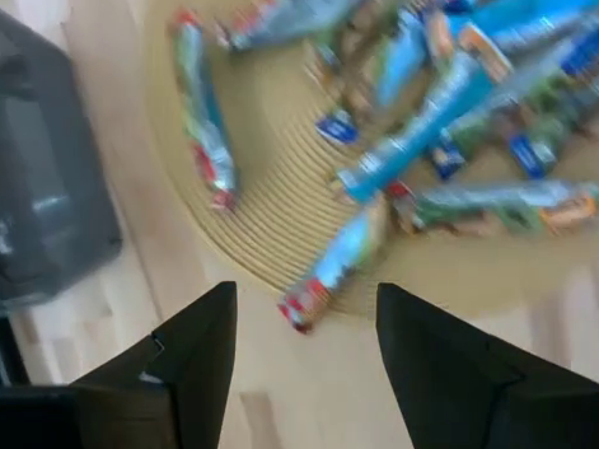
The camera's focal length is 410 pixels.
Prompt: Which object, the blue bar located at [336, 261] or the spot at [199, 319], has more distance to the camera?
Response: Looks like the blue bar located at [336, 261].

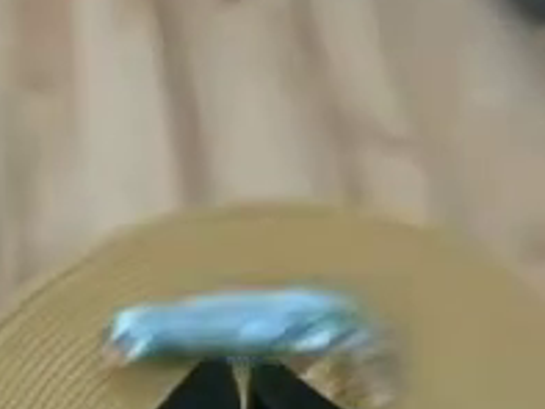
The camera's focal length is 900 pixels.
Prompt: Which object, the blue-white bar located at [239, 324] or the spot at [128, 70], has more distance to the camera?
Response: Looks like the spot at [128, 70].

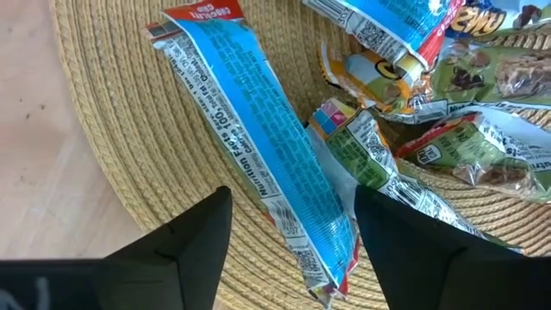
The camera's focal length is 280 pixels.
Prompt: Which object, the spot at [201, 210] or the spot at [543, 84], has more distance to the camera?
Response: Looks like the spot at [543, 84].

